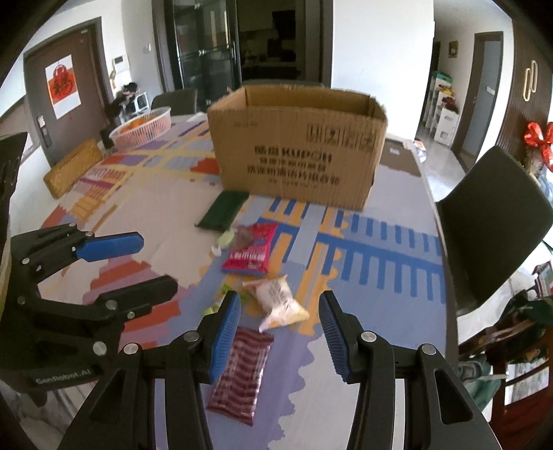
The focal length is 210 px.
The scene depth at point [306, 158] is 26.1 cm.
Point [189, 164] is at a depth of 43.0 cm.
From the lens, point [287, 407] is about 15.1 cm away.
Point [299, 205] is more remote from the camera than point [315, 397] by 16.7 cm.
Point [427, 134] appears at a camera distance of 261.8 cm.
The depth of point [197, 266] is 25.7 cm.
